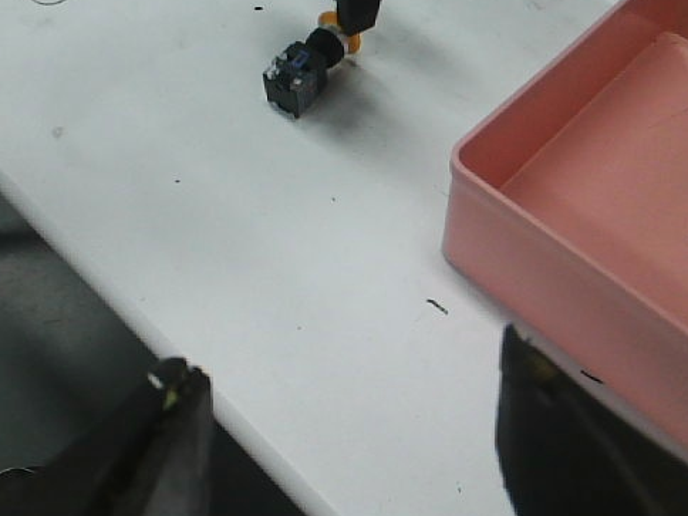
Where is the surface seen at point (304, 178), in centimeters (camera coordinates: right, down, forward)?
(-2.7, -5.5, 48.1)

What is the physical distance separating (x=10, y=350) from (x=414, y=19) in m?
0.902

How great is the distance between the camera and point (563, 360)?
425 millimetres

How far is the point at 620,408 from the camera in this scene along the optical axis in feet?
1.357

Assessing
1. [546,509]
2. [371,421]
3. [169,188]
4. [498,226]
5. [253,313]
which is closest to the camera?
[546,509]

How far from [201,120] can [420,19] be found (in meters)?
0.202

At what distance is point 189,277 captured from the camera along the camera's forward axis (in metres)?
0.438

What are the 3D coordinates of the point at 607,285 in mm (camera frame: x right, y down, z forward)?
(127, 13, 343)

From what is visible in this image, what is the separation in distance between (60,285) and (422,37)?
881mm

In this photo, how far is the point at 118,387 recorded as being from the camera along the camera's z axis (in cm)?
112.6

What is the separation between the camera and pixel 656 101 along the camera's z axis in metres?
0.525

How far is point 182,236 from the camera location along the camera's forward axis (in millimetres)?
452

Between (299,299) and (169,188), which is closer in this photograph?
(299,299)

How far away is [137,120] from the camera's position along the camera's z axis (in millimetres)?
495

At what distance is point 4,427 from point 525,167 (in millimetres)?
932

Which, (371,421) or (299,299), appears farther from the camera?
(299,299)

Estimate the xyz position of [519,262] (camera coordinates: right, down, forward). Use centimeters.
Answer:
(9.6, 0.2, 38.6)

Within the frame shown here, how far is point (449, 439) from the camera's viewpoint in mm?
400

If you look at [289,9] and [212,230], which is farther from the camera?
[289,9]

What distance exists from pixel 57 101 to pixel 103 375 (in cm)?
72.5

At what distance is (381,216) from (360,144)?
6.3cm

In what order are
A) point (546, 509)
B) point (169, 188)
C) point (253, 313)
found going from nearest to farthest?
point (546, 509), point (253, 313), point (169, 188)

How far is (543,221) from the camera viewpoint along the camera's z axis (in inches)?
18.42
